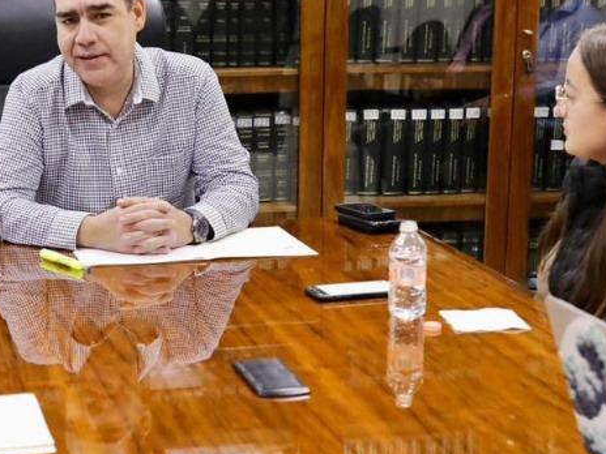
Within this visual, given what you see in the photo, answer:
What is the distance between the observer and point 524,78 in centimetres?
452

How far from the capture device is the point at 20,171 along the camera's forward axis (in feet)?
10.2

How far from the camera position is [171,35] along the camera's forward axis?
171 inches

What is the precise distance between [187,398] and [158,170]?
134 centimetres

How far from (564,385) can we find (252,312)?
0.59 metres

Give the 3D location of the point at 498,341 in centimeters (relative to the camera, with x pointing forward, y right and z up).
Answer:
(226, 30, -18)

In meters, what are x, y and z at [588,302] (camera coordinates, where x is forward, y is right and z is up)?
(2.48, 0.48, -0.13)

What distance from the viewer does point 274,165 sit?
4425mm

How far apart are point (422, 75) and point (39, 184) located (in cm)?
171

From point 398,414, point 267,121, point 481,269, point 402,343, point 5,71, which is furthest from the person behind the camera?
point 267,121

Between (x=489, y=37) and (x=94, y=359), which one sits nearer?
(x=94, y=359)

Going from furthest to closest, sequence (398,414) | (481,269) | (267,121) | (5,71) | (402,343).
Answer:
(267,121) > (5,71) > (481,269) > (402,343) > (398,414)

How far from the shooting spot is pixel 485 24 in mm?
4505

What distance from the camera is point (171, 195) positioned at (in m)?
3.25

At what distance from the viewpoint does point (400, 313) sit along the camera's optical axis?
2.39 m

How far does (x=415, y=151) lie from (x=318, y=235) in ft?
4.90

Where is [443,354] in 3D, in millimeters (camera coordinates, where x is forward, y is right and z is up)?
(2179, 211, -192)

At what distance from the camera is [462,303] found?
98.9 inches

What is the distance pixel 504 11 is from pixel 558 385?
102 inches

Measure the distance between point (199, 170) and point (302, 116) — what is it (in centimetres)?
117

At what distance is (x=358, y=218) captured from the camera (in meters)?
3.17

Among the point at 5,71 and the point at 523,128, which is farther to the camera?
the point at 523,128

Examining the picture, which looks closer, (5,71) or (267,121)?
(5,71)
